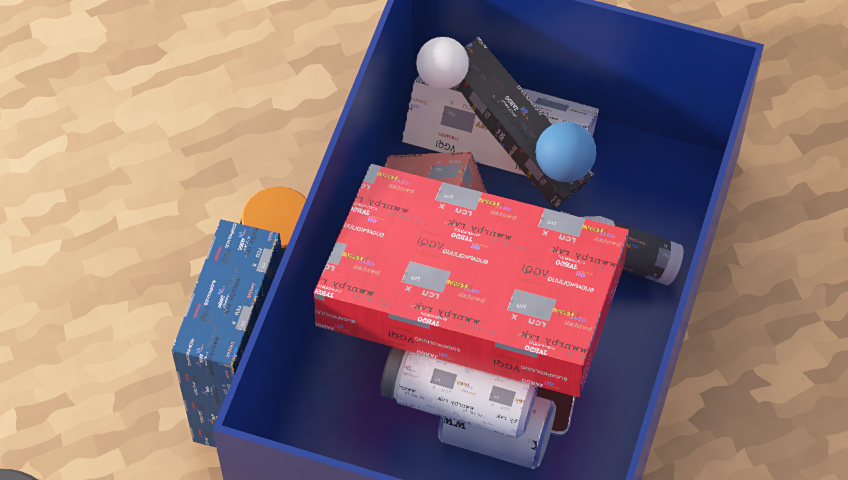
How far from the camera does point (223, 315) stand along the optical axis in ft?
7.142

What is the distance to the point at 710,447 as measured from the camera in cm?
234.4

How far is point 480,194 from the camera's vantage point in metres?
2.278

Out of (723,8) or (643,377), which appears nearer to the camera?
(643,377)

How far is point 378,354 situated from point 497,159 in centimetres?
25.9

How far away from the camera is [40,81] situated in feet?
8.457

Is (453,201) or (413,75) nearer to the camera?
(453,201)

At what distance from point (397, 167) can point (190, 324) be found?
1.184 ft

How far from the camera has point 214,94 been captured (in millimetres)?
2567

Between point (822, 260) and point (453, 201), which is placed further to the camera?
point (822, 260)

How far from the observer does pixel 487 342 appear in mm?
2170

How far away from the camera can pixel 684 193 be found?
2495 millimetres

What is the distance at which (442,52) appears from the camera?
2363 mm

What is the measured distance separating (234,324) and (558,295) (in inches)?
12.80

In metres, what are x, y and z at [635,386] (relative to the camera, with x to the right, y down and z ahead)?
(0.229, 0.159, 2.376)

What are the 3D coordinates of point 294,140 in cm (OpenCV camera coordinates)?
(-15.0, -11.5, 253.6)

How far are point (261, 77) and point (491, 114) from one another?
318 millimetres
